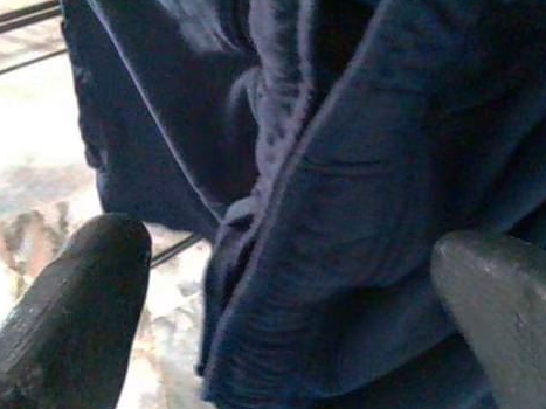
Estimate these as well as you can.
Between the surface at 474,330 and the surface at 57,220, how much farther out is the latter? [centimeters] 76.7 cm behind.
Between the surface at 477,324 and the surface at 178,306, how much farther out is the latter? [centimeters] 69.9 cm behind.
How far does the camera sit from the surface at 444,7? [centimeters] Maybe 8.5 cm.
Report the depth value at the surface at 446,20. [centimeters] Close to 8.7 cm.
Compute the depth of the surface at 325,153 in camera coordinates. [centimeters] About 10.4 cm from the camera.
